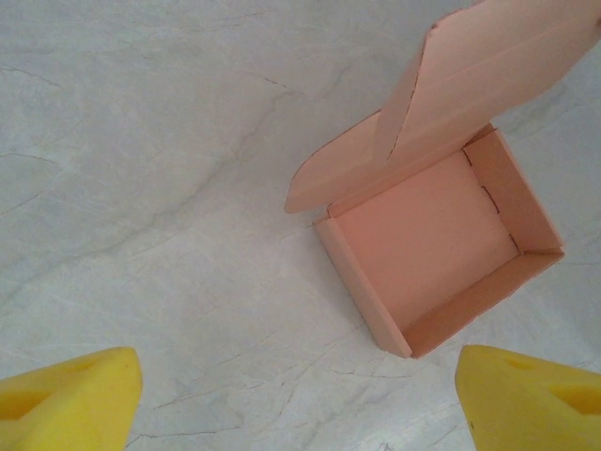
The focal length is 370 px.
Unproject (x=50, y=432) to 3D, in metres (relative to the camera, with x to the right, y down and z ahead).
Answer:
(-0.041, 0.035, 0.061)

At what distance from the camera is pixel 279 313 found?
25.5 centimetres

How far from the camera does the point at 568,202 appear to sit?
1.060ft

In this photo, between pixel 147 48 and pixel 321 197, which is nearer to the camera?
pixel 321 197

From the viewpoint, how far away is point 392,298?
27.3 cm

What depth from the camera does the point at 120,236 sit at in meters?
0.242

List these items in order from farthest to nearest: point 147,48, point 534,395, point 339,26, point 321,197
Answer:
point 339,26, point 147,48, point 321,197, point 534,395

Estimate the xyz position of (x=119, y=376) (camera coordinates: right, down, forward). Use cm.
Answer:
(-4.0, 3.4, 8.4)

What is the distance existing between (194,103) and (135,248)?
112 mm

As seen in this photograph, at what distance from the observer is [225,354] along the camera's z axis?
24.3 centimetres

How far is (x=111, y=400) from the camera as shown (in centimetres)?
8.0

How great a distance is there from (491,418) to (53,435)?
85 mm

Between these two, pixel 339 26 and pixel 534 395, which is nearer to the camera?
pixel 534 395

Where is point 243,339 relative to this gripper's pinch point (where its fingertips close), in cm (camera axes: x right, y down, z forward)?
(-3.5, 4.0, 15.4)

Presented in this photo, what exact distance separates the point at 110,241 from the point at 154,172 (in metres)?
0.054

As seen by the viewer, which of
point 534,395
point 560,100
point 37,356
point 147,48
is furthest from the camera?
point 560,100

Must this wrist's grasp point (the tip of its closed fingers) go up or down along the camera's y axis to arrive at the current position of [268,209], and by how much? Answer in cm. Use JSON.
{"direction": "up", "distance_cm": 4.8}

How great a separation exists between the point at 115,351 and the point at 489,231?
29.5cm

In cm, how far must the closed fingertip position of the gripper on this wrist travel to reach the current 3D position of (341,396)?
18.3

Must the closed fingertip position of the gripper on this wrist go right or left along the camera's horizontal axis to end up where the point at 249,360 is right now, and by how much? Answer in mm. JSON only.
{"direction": "left", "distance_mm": 31}

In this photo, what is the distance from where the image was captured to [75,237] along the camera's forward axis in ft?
0.774

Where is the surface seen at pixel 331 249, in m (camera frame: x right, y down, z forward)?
(0.025, 0.016, 0.253)

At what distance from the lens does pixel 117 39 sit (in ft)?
0.865

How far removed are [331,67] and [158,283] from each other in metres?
0.211

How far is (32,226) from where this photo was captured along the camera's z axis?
0.760ft

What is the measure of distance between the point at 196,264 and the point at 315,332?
0.310ft

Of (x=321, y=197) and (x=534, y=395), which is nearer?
(x=534, y=395)
